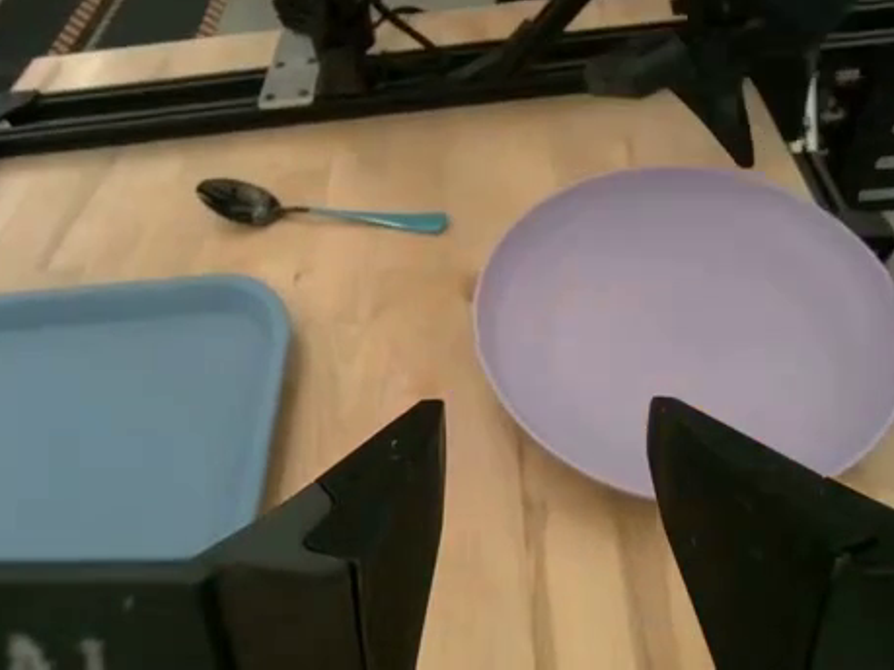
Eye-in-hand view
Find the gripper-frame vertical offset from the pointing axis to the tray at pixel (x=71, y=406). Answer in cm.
down by 13.6

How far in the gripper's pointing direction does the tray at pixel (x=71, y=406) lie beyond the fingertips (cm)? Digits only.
27.4

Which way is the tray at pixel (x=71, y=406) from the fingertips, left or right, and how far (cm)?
left by 28.9

